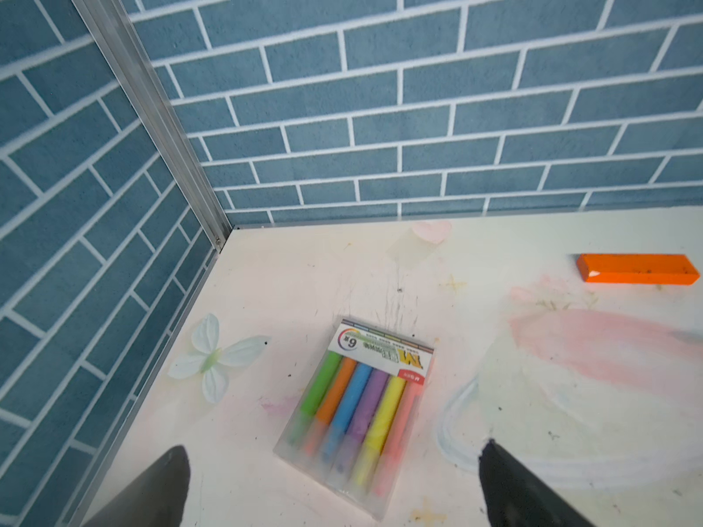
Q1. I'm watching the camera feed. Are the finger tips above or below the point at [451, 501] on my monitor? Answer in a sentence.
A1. In the shot, the finger tips are above the point at [451, 501].

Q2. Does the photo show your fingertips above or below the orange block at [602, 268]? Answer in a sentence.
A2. In the photo, the fingertips are below the orange block at [602, 268].

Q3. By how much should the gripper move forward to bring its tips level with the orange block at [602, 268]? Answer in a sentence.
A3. Depth-wise, along the approach, the orange block at [602, 268] lies in front of the fingers by 218 millimetres.

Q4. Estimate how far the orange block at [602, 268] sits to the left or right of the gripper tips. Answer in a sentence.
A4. For the fingers to line up with the orange block at [602, 268], the hand should shift 279 millimetres to the right.

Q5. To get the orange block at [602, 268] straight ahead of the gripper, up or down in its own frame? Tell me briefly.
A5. Move down.

